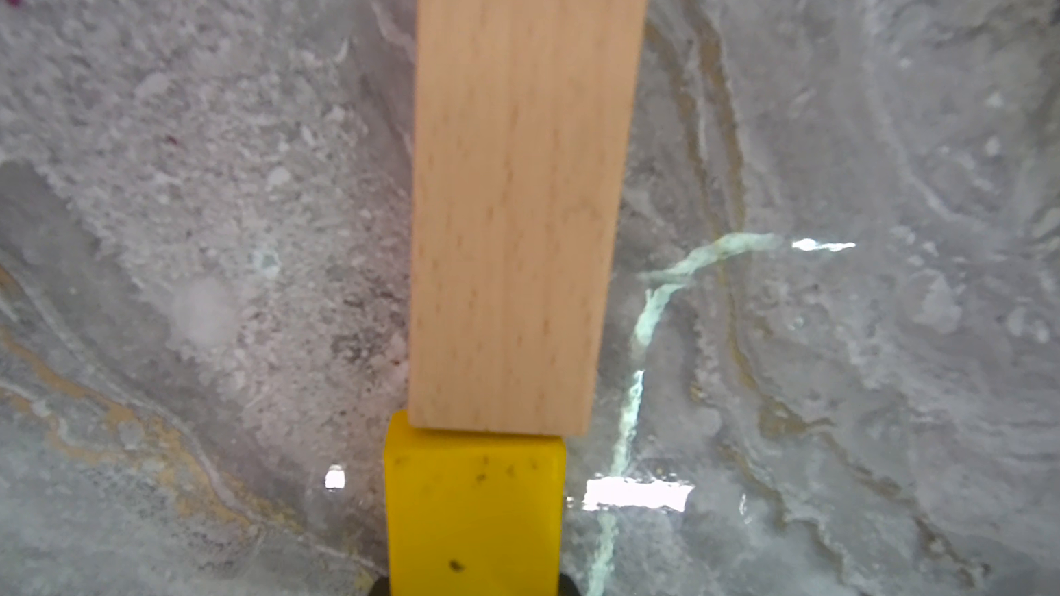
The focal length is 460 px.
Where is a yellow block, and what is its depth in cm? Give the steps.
Location: (473, 490)
Edge pixels: (390, 582), (557, 582)
Span in pixels = 557 - 390 = 167 px
Actual span ≈ 2.9 cm
Depth = focal length × actual span / span in pixels = 460 × 2.9 / 167 = 8.0 cm
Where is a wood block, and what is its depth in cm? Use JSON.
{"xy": [532, 2], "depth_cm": 5.8}
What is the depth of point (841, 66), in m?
0.074
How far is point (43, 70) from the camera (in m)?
0.072
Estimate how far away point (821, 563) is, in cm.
10.0
